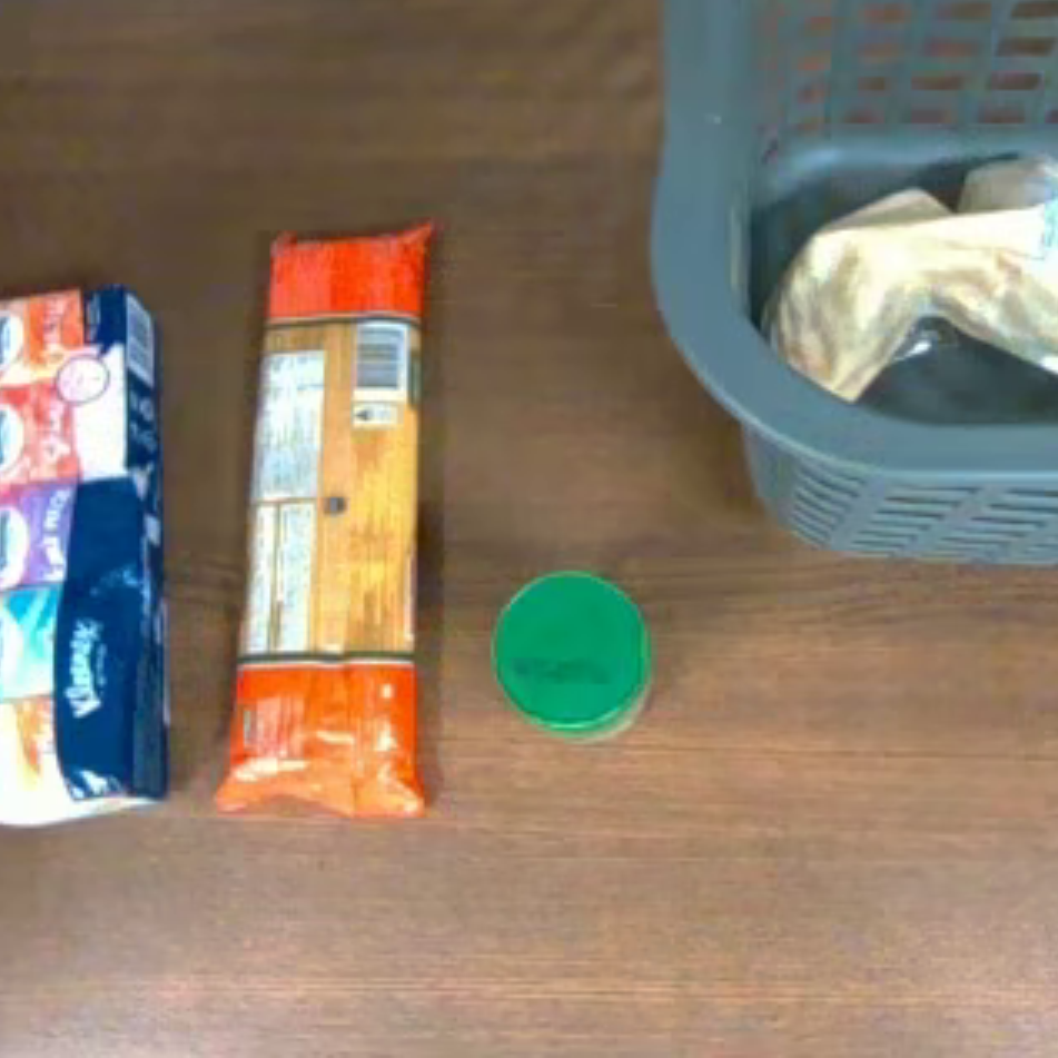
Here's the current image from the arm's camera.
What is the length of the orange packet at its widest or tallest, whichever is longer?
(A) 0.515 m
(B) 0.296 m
(B)
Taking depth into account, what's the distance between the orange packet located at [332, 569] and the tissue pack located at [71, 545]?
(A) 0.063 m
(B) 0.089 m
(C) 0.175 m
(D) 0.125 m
(D)
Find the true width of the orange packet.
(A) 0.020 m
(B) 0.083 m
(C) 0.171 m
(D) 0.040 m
(B)
